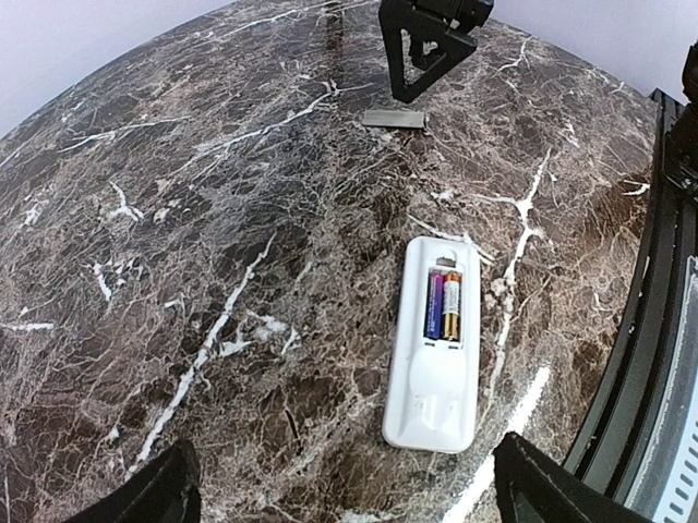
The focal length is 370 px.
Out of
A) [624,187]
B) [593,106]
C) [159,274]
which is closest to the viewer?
[159,274]

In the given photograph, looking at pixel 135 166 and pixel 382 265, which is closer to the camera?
pixel 382 265

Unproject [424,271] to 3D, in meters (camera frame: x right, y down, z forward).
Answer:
(0.051, 0.005, 0.220)

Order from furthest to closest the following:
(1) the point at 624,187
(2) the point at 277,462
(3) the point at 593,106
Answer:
(3) the point at 593,106
(1) the point at 624,187
(2) the point at 277,462

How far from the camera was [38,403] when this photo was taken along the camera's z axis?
0.188m

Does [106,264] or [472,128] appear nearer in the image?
[106,264]

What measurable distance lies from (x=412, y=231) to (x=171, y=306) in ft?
0.571

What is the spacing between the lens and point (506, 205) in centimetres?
27.6

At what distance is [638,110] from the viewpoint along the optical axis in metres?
0.381

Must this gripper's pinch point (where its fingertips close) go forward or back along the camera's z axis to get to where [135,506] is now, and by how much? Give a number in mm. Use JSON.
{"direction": "back", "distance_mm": 34}

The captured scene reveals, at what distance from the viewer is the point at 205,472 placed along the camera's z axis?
0.576ft

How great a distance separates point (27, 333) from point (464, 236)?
1.118 feet

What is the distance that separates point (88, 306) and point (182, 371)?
0.315ft

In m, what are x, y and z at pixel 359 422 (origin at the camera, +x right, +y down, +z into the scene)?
(0.011, 0.087, 0.193)

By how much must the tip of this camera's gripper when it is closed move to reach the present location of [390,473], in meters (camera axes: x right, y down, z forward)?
(0.025, 0.058, 0.085)

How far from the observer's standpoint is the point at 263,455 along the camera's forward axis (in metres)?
0.182

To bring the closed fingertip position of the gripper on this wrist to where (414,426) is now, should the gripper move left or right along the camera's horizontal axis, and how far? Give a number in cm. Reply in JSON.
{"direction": "right", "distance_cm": 3.5}

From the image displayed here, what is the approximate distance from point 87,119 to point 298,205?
314mm

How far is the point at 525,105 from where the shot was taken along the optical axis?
1.173ft

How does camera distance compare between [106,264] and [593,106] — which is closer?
[106,264]

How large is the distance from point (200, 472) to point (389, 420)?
0.359ft

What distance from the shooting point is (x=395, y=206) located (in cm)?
27.5

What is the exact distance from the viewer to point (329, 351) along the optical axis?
0.706 ft

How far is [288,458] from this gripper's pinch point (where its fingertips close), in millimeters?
107

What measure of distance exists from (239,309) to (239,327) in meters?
0.012

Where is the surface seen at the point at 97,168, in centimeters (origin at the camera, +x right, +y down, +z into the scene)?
(-23.9, -9.3, 30.8)

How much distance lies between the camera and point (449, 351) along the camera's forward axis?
0.629 ft
